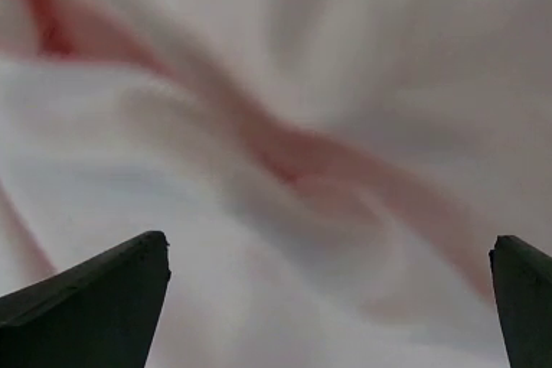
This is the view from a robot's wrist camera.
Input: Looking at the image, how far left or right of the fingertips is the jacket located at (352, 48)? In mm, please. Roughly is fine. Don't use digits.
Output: Six millimetres right.
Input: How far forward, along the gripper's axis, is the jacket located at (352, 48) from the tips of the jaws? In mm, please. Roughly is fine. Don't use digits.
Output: Eighty-seven millimetres.
